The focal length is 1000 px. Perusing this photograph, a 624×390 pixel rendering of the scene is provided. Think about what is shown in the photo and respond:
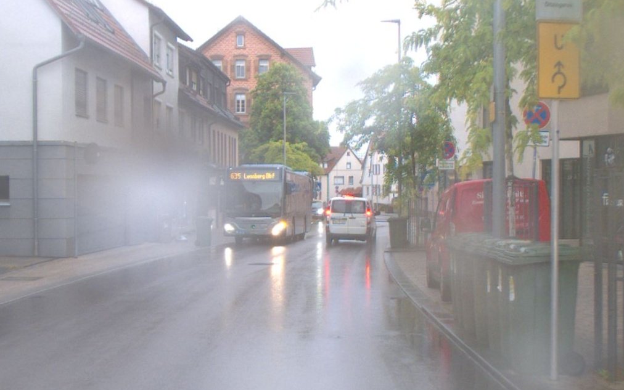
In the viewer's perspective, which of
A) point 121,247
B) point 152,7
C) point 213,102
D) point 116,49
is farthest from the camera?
point 213,102

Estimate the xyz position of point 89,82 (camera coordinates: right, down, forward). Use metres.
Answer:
(-6.50, -3.15, 28.88)

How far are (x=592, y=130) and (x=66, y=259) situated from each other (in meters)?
13.4

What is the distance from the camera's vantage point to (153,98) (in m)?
38.1

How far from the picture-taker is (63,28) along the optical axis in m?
26.1

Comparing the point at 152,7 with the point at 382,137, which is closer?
the point at 382,137

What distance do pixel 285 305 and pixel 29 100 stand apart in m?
13.6

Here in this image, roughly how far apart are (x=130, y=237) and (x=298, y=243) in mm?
7777

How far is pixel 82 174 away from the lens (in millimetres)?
28106

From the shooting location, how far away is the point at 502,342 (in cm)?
956

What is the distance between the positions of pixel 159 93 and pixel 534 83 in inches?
1212

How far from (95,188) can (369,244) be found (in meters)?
13.2

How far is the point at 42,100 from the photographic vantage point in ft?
85.7

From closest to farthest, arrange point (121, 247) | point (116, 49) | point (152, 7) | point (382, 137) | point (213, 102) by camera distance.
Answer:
point (116, 49), point (121, 247), point (382, 137), point (152, 7), point (213, 102)

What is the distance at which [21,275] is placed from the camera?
21.0 metres

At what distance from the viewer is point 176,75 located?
45.0 metres

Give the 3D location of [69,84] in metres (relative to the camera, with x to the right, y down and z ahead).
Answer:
(-6.53, -2.84, 26.59)

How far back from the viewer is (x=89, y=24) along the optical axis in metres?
29.0

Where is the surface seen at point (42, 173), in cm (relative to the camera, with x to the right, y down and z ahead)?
(-716, -55, 2617)

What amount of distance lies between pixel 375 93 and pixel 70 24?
1255 cm

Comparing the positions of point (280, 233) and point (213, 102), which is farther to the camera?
point (213, 102)

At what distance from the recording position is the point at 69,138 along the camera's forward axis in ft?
87.3
